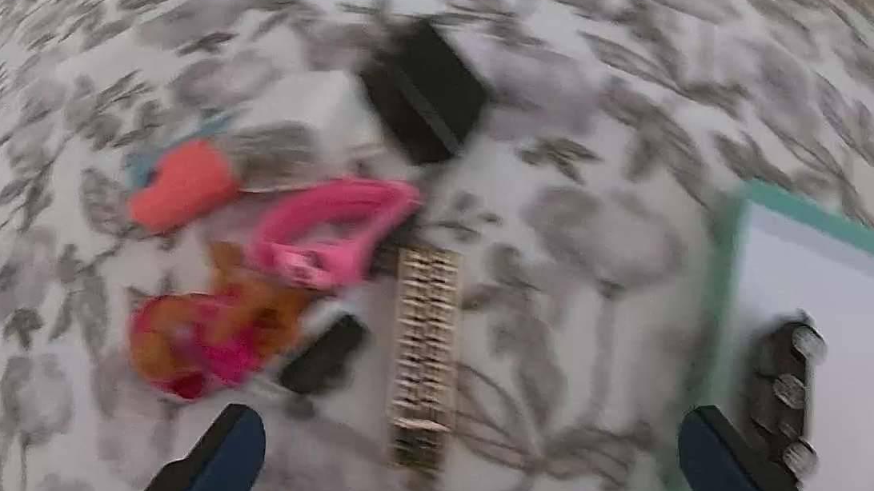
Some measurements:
**If the slim gold-and-black patterned bar were moved halfway toward the orange carrot-shaped toy, would it then be left of the orange carrot-shaped toy in the camera's view?
[A] no
[B] yes**
A

**Were the slim gold-and-black patterned bar and the orange carrot-shaped toy swapped, would the camera then see the orange carrot-shaped toy to the left or right of the slim gold-and-black patterned bar?
[A] left
[B] right**
B

**Sweeping a ruler's edge top-to-bottom across the picture, which object does it meet first, the orange carrot-shaped toy or the small black square block seen at (x=323, y=365)?
[A] the orange carrot-shaped toy
[B] the small black square block**
A

